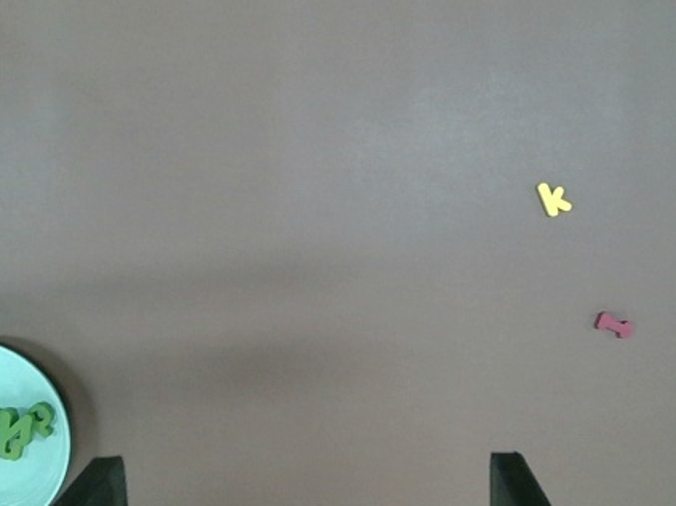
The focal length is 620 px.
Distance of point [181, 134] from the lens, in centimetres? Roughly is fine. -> 60 cm
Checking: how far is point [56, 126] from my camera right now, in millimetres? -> 600 mm
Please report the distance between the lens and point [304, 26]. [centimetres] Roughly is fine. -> 58 cm
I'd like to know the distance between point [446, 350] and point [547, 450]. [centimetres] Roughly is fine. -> 14 cm
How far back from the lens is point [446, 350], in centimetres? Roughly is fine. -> 61 cm
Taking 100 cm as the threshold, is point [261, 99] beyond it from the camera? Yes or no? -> no
